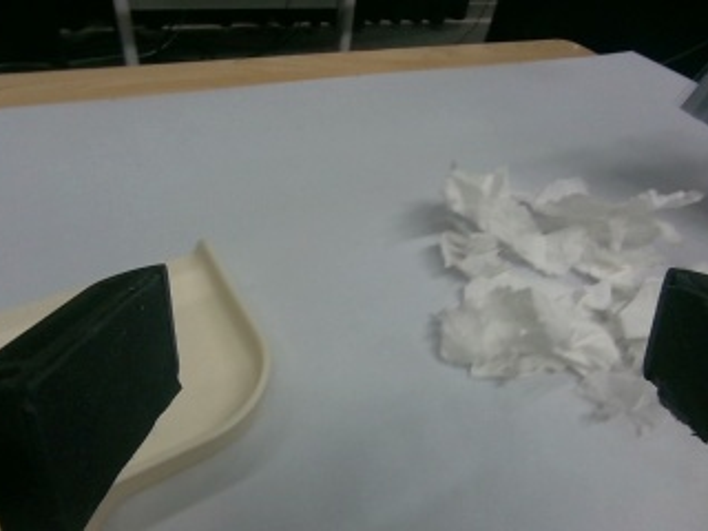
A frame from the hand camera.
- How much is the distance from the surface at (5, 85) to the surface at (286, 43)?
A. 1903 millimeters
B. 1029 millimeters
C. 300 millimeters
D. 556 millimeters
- A. 1903 millimeters
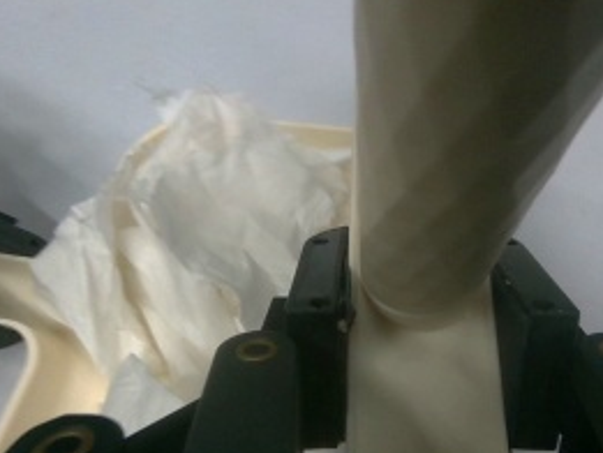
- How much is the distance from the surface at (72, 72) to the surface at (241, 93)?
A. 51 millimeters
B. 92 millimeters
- B. 92 millimeters
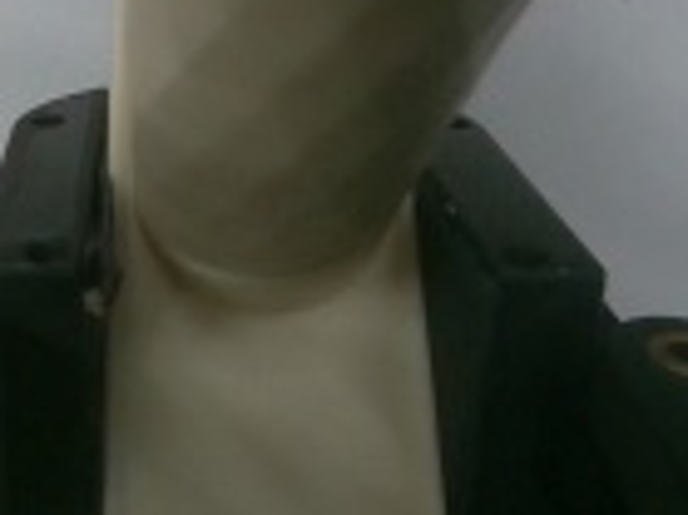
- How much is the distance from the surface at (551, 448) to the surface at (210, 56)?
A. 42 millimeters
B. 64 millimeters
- A. 42 millimeters
